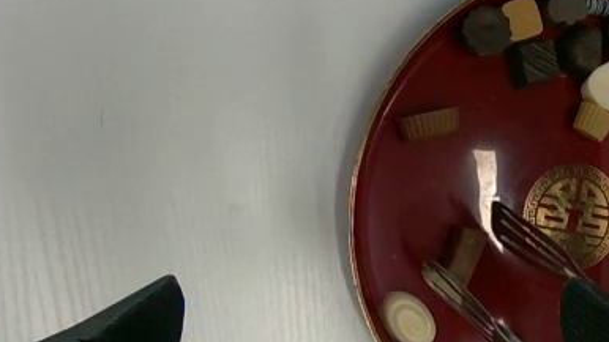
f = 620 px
Relative to the end effector, the red plate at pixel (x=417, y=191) falls on the right.
From the end effector fingertips to the chocolate at pixel (x=486, y=33) it is 246 mm.
Measured along the approach axis, the fingertips are short of the red plate by 166 mm.
